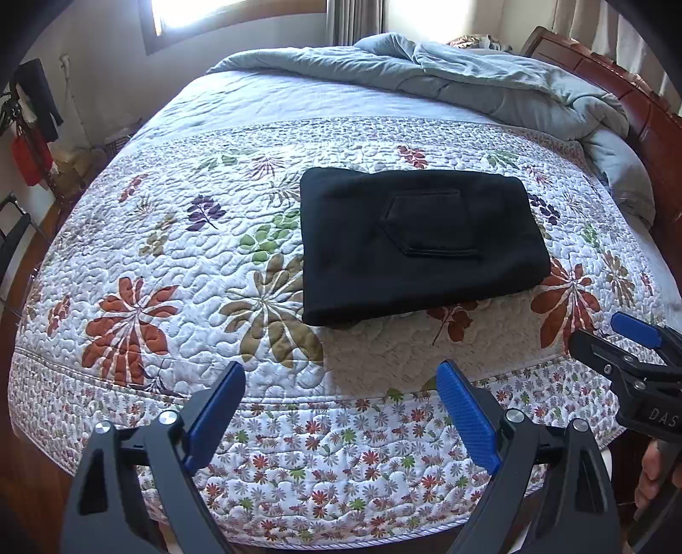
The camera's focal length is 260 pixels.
Between pixel (220, 196) and the white flowered quilt at (179, 255), the one lying at greater depth is pixel (220, 196).
The distance from the camera to pixel (521, 177) comes out to sixteen inches.
For pixel (426, 473) versus pixel (547, 287), the deeper object is pixel (547, 287).
The distance of pixel (547, 287) from the white flowered quilt at (179, 255) is about twenty inches.
The depth of the black folded cloth pants at (419, 245) is ten inches.
The camera is separated from pixel (271, 375) by nine inches.
A string stretched from the black folded cloth pants at (419, 245) to pixel (521, 177) would measure fifteen inches.
Measured from the camera, pixel (478, 366) is nine inches away.
